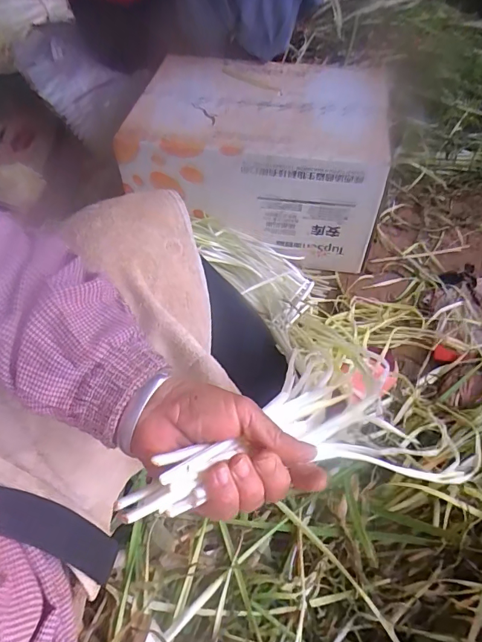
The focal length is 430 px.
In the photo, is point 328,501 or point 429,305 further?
point 429,305

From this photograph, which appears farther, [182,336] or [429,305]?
[429,305]

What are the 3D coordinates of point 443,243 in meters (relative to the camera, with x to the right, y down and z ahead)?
(0.401, -0.154, 0.857)

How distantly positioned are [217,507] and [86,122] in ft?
3.016

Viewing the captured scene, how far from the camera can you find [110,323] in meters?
0.279

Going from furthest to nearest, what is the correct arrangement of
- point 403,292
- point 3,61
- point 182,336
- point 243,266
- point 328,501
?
point 3,61 → point 403,292 → point 243,266 → point 328,501 → point 182,336

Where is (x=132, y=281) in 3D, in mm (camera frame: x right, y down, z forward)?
(-83, -30, 330)

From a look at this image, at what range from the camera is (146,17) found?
880mm

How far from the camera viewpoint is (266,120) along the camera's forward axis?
2.335ft

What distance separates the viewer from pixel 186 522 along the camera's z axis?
45.1 centimetres

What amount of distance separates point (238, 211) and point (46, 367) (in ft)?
1.737

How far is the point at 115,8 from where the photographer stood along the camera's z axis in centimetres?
93.2

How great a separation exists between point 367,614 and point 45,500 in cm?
32.9

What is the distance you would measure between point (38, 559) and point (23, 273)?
184 millimetres

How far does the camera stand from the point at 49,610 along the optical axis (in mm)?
272

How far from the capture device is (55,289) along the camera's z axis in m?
0.262

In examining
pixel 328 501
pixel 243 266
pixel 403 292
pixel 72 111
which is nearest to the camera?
pixel 328 501

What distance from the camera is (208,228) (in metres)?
0.722

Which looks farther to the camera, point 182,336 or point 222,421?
point 182,336

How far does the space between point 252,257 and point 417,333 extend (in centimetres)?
30.4

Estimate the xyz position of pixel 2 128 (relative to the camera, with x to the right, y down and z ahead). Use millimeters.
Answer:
(-640, -517, 1160)

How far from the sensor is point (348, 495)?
49.0cm

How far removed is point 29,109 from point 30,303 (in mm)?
1111
